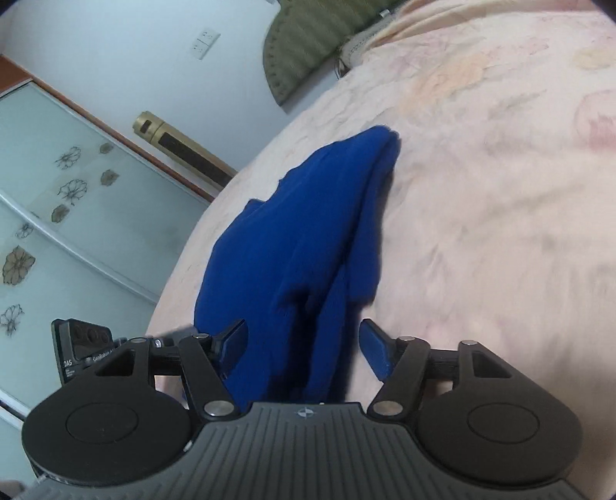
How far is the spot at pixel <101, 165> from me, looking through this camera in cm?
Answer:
119.9
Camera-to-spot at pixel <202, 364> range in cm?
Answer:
7.6
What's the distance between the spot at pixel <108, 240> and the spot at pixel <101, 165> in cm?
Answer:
48.5
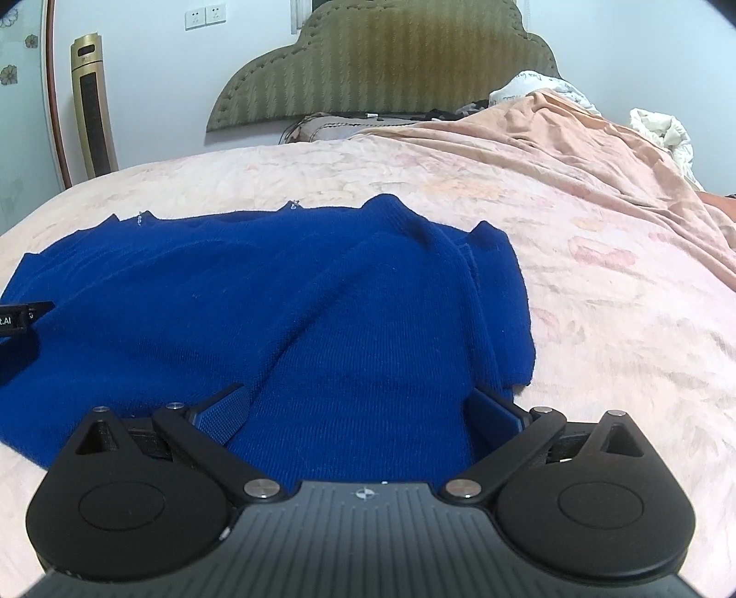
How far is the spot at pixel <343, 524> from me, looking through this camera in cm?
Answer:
4.8
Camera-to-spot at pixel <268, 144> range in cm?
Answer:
129.6
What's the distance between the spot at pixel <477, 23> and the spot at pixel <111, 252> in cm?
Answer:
177.9
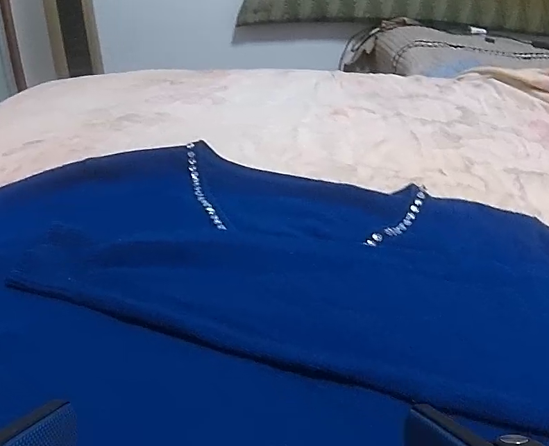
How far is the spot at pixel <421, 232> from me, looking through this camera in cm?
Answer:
32.7
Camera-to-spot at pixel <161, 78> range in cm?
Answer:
76.1
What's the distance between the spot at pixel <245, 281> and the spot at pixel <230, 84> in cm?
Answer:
45.9
